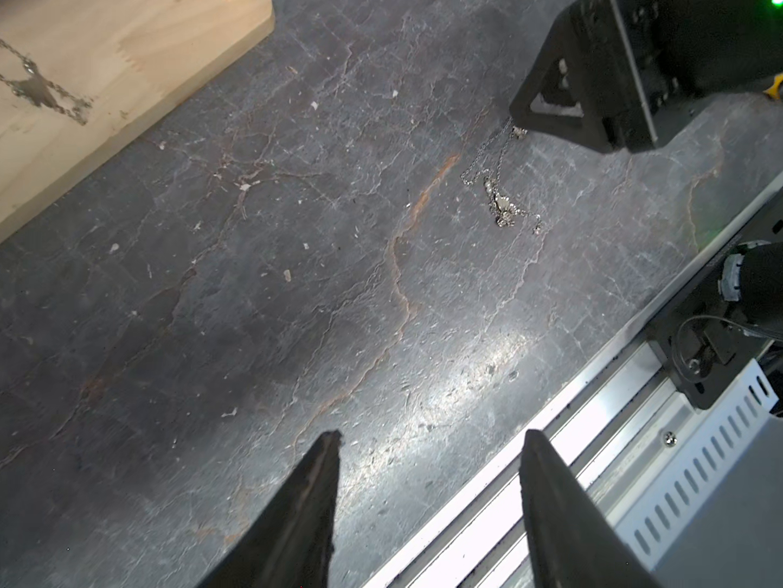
how do i move the hand so it points straight at the jewelry display stand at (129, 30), left/right and up/down
Round it. Reply in plain English. -> 16 centimeters to the left and 10 centimeters up in the gripper frame.
Determine the axial distance between the fingertips and the jewelry display stand. Round it. Tell me briefly. -> Approx. 17 centimeters.
